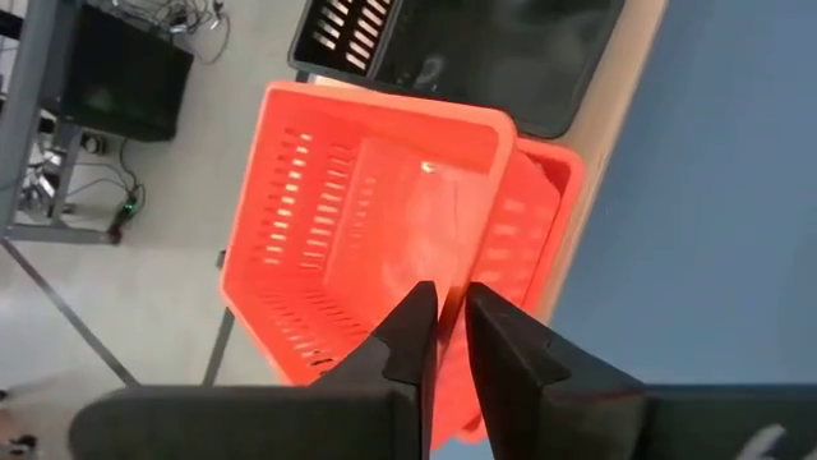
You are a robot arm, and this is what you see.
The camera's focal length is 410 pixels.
Operator: Is the red basket @ (401, 193) left or right of the robot hand?
Robot: Left
Operator: How far is it from the fingertips to the black basket @ (503, 55)? Roughly is fine.
Robot: 0.17 metres
Operator: Distance of the red basket @ (401, 193) from the lens? Roughly is fine.
Robot: 0.21 metres
